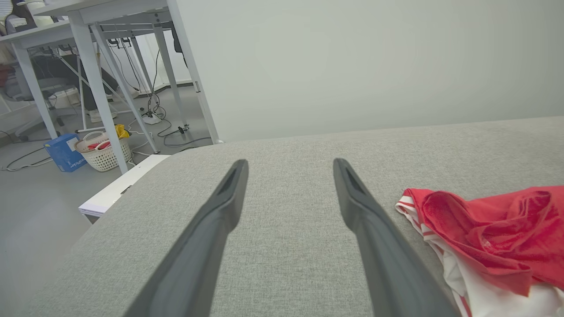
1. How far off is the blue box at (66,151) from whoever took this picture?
50.9 in.
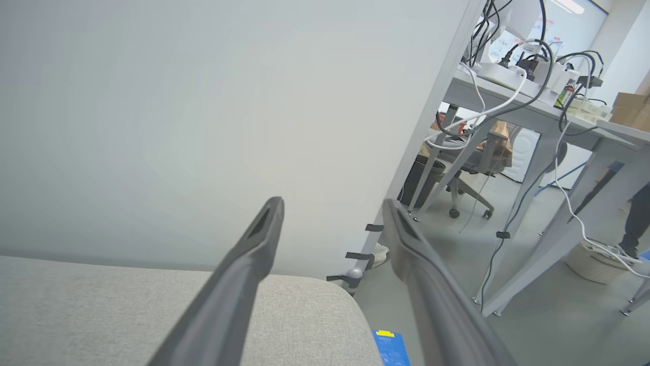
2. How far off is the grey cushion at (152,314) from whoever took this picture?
11.6 in.
